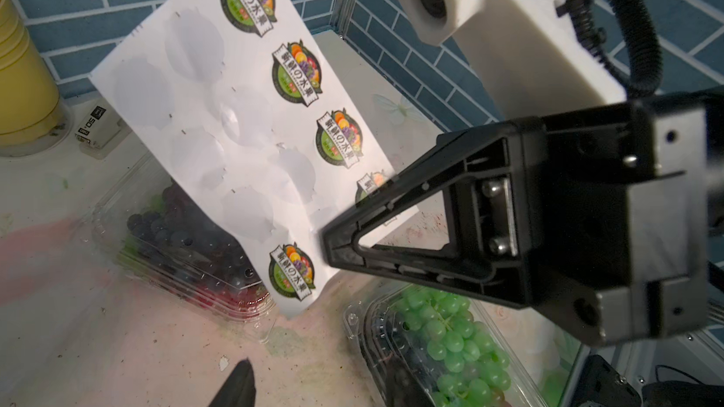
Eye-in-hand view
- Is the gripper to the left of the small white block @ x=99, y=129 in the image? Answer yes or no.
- No.
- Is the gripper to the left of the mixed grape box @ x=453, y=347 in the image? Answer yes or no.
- Yes.
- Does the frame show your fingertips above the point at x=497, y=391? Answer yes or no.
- Yes.
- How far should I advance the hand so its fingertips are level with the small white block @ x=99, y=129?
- 30.7 cm.
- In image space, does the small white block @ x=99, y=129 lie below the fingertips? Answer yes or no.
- No.
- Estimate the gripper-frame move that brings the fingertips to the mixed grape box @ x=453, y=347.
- Right by 13.3 cm, down by 16.7 cm, forward by 13.4 cm.
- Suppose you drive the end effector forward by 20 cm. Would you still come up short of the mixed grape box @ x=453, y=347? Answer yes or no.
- No.
